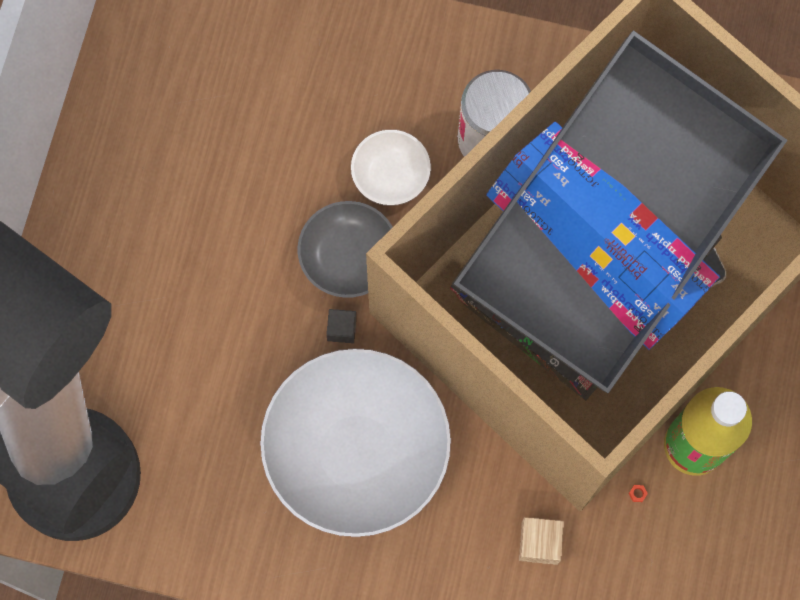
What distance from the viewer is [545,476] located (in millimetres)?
1749

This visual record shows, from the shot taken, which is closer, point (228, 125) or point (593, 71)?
point (593, 71)

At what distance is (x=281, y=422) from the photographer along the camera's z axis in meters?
1.74

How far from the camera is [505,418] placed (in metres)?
1.68

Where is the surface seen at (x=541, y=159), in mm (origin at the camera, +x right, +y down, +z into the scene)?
(130, -129, 1586)

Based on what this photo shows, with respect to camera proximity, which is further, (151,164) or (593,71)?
(151,164)

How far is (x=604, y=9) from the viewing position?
8.674ft

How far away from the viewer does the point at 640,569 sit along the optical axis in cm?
173.7

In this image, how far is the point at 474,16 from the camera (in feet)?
6.21

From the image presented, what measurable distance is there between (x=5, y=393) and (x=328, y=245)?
1.906 ft

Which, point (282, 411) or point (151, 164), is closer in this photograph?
point (282, 411)

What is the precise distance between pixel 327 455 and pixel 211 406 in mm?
131

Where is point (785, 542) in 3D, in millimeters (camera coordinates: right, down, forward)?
(391, 246, 1744)

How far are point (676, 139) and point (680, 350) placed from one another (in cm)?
26.5

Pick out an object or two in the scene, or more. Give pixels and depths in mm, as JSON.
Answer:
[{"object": "bin", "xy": [662, 165], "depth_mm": 1627}]

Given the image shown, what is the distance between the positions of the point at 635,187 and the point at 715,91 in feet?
0.39

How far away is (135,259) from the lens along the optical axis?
1.82 metres

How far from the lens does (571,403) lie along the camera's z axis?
5.832 ft
